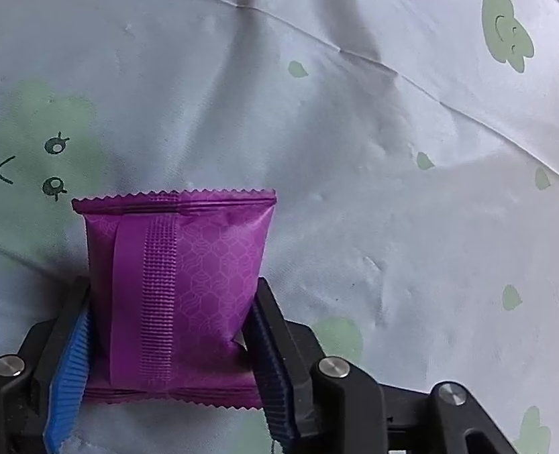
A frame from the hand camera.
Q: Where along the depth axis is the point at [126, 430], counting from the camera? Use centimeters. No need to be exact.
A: 11 centimeters
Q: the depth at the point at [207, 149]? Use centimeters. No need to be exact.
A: 13 centimeters
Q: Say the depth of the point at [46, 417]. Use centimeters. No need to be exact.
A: 6 centimeters
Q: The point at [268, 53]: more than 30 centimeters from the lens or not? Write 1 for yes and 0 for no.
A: 0
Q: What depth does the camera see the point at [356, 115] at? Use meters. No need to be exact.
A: 0.15 meters
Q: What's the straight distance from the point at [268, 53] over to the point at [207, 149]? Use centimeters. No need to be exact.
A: 5 centimeters
